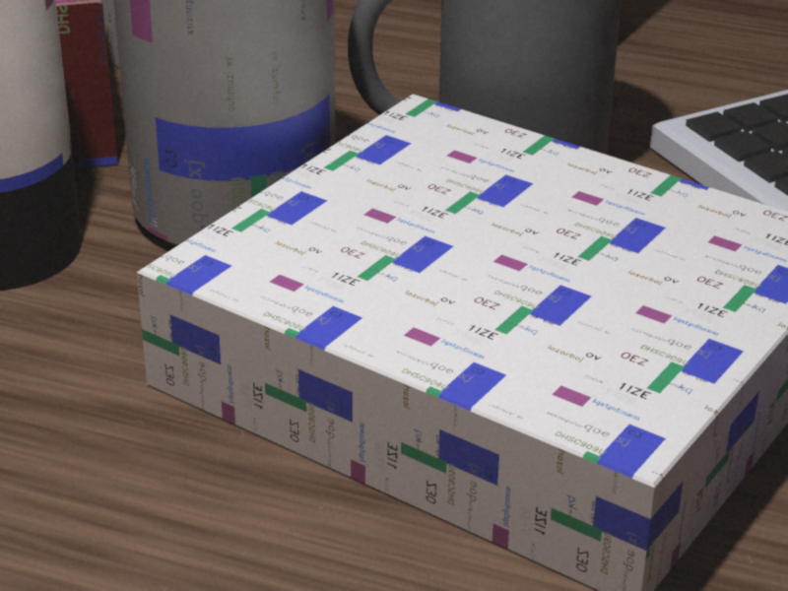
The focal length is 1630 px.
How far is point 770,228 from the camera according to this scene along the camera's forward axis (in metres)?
0.54

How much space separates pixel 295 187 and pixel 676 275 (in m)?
0.13

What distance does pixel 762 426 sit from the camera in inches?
19.77

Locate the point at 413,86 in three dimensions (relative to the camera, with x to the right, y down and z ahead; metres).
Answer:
(0.009, -0.094, 0.732)

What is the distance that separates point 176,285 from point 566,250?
126 millimetres

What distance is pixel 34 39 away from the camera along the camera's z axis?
1.803 feet

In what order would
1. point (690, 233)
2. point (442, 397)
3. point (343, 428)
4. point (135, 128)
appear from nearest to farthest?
point (442, 397) < point (343, 428) < point (690, 233) < point (135, 128)

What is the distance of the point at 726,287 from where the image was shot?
20.14 inches

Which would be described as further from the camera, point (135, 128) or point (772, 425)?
point (135, 128)

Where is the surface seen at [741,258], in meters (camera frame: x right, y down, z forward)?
(0.112, -0.012, 0.526)

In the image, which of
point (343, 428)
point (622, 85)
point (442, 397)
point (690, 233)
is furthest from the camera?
point (622, 85)

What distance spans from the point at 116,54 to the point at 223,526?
321 millimetres

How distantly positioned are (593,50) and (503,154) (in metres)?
0.06

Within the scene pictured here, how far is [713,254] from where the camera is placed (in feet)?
1.73

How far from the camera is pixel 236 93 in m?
0.57

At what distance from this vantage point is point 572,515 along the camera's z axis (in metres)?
0.45

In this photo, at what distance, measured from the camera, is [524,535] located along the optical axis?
468 mm

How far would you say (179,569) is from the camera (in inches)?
18.40

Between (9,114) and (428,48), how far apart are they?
26.3 cm

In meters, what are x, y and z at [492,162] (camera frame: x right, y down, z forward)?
(0.035, -0.047, 0.578)

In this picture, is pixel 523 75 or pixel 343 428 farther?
pixel 523 75

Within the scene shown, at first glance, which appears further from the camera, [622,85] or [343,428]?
[622,85]

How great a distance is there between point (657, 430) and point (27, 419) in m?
0.20
